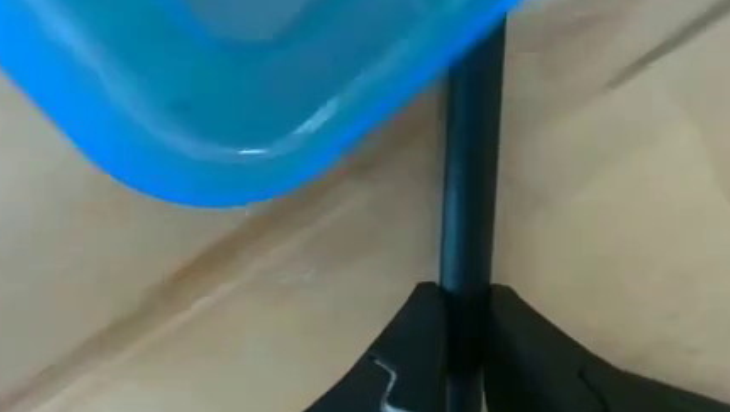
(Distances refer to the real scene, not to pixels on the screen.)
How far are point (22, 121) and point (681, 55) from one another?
0.121m

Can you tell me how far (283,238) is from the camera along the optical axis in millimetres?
104

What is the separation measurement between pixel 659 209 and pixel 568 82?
32 mm

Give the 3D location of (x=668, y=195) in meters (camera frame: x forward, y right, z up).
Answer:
(0.106, 0.062, 0.002)

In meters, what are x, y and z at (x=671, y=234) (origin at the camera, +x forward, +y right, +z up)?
(0.107, 0.063, -0.006)

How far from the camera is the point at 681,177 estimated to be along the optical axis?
106mm

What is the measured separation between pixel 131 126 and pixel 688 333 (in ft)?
0.377

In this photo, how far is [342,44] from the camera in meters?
0.097

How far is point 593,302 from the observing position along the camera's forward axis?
0.357ft

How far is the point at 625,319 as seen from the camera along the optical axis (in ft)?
0.359

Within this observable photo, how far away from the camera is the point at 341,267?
105 millimetres

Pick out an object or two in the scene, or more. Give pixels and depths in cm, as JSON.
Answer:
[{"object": "thin black pen", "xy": [468, 158], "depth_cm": 9.7}]

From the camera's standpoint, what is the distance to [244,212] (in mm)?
103

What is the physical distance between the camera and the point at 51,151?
0.328 feet

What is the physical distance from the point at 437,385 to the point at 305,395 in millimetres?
50
